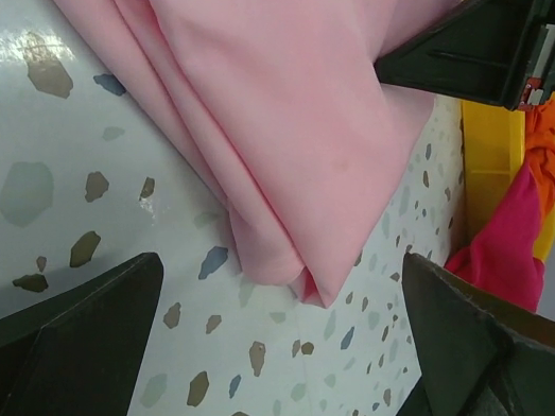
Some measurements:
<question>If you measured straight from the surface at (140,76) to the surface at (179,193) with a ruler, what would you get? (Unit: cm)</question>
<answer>My estimate is 5 centimetres.</answer>
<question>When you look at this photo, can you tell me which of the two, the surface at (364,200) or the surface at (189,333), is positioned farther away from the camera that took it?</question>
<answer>The more distant is the surface at (364,200).</answer>
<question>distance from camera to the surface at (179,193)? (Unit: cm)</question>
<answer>Roughly 18 centimetres from the viewpoint.</answer>
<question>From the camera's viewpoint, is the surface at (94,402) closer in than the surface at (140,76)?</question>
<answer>yes</answer>
